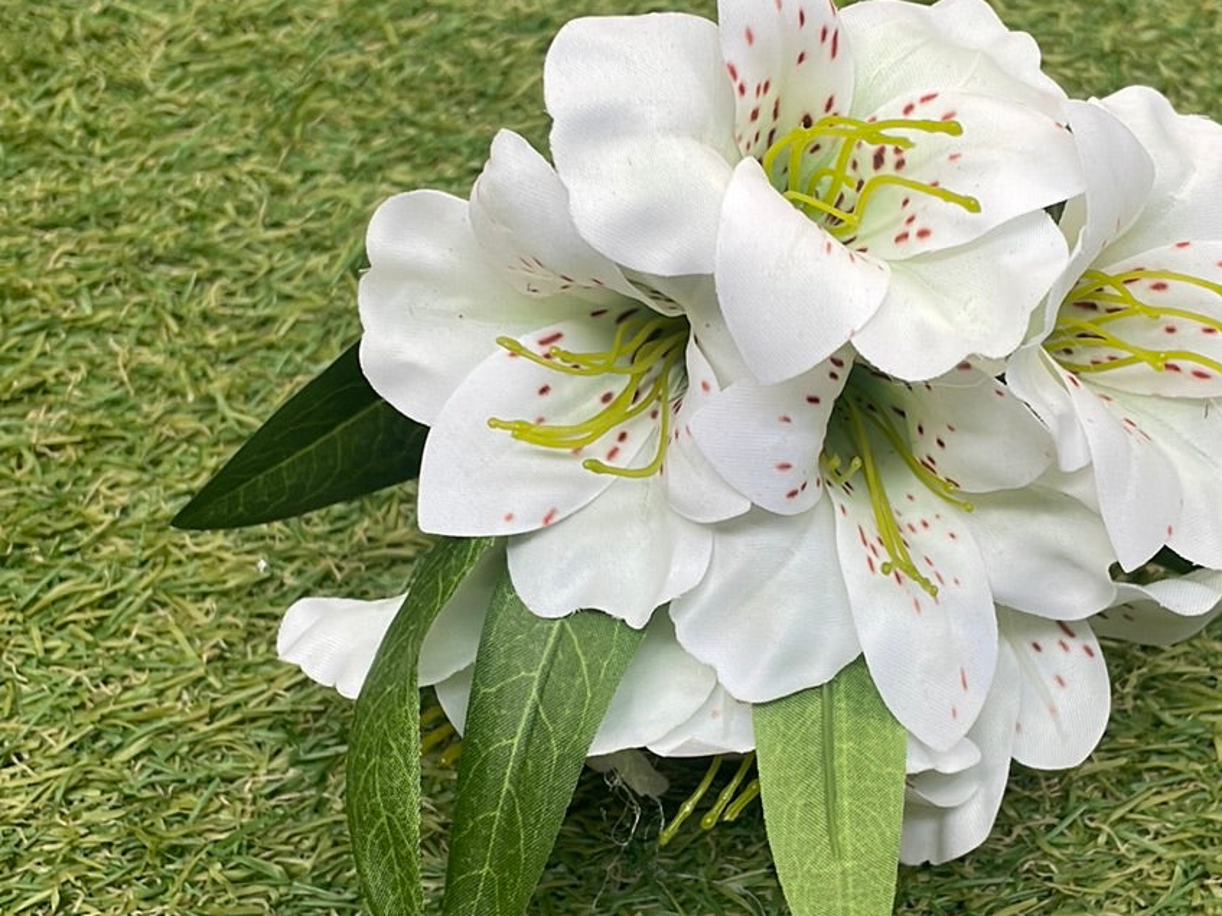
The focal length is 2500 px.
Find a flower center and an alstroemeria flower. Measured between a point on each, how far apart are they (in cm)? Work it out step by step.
Flower center: pixel (1123, 305), depth ≈ 40.4 cm
Alstroemeria flower: pixel (818, 162), depth ≈ 39.8 cm
Offset across the image ≈ 5.4 cm
Depth offset = 40.4 - 39.8 = 0.6 cm
Distance = √(offset across the image² + depth offset²) = √(5.4² + 0.6²) = 5.4 cm
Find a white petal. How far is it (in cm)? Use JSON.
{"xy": [1198, 322], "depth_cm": 40.4}
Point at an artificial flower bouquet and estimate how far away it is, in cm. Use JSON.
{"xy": [805, 443], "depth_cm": 38.1}
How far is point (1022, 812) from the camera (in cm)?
46.7
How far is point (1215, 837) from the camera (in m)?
0.47
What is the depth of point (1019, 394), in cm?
37.7
